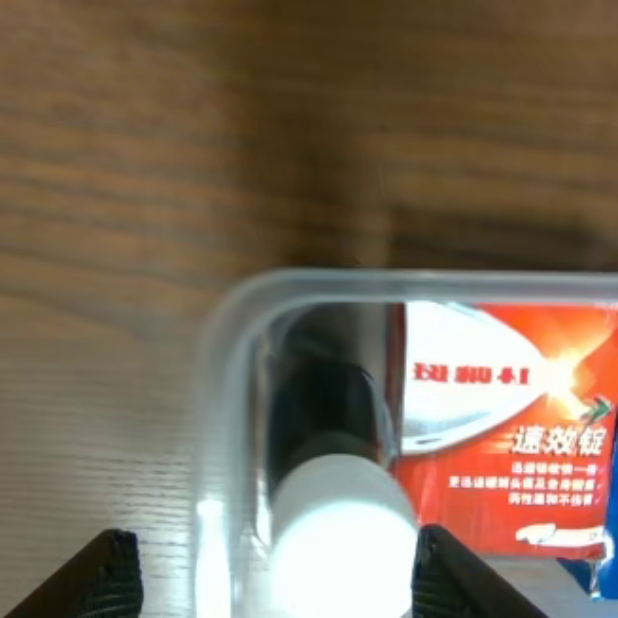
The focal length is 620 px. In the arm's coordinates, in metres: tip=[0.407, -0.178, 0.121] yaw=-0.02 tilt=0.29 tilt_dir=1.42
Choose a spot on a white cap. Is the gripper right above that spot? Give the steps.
White cap: pixel (344, 530)
Where the gripper would land: (242, 374)
Error right in the picture ≈ 0.019 m
Error up in the picture ≈ -0.006 m
Picture right, in the arm's axes = (cos(yaw), sin(yaw)) = (cos(-0.02), sin(-0.02)) = (1.000, -0.020)
Picture up, in the arm's axes = (-sin(yaw), cos(yaw)) = (0.020, 1.000)
Move = error right × picture right + error up × picture up = 0.019 × (1.000, -0.020) + (-0.006) × (0.020, 1.000) = (0.019, -0.006) m
New position = tip + move = (0.407, -0.178) + (0.019, -0.006) = (0.426, -0.184) m
Distance to move = √(0.019² + (-0.006)²) = 0.01992 m
Lined up (within 0.02 m)? 0.01992 < 0.02, so yes
